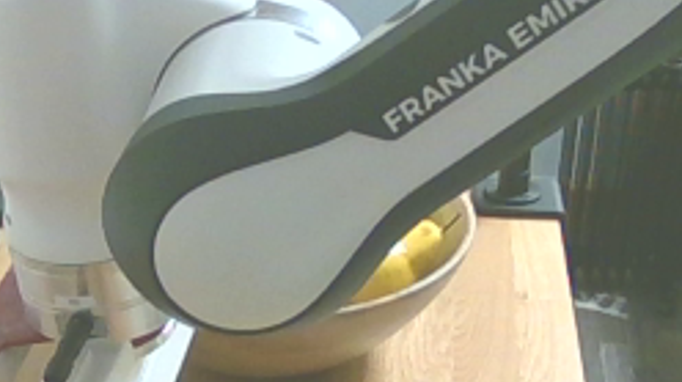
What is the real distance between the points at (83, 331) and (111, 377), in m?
0.03
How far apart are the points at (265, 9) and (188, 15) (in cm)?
3.2
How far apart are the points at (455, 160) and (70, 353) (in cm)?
20.4
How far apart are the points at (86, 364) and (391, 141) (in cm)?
20.4
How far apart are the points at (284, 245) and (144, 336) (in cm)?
17.6
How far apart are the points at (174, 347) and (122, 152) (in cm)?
16.6
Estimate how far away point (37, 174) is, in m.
0.46
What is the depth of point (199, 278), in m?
0.38
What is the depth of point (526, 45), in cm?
34.3
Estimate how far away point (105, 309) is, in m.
0.50
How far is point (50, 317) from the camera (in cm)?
51.2
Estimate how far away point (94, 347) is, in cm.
51.3
